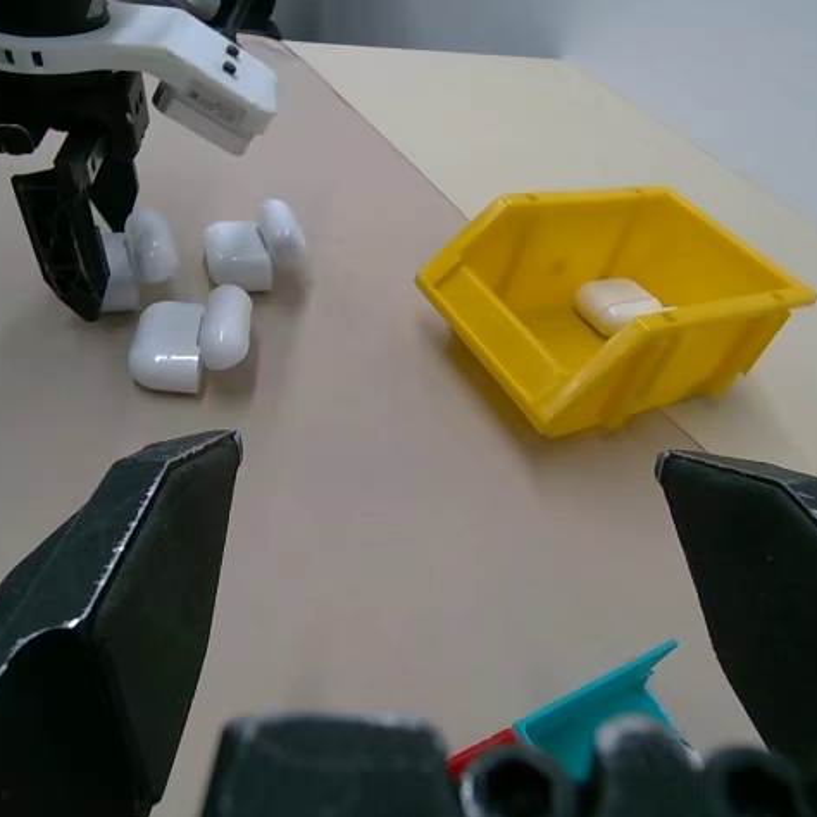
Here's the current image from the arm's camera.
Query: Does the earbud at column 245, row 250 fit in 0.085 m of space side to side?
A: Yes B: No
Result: A
